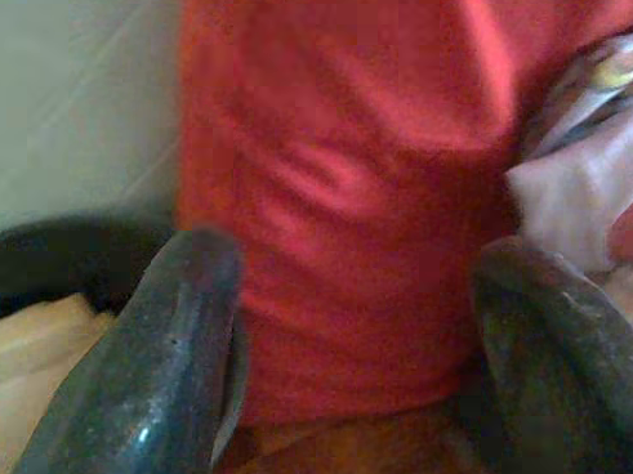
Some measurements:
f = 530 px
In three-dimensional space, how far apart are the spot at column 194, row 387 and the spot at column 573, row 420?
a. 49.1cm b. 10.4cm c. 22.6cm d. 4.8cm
d.
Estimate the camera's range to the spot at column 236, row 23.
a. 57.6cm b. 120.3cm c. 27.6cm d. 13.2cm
c.
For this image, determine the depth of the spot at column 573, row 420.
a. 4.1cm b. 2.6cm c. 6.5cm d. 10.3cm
c.
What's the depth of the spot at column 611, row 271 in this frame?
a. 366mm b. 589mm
a.
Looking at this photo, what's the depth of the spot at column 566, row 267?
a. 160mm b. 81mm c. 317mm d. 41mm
b.
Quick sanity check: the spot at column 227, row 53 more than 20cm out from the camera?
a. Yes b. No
a.
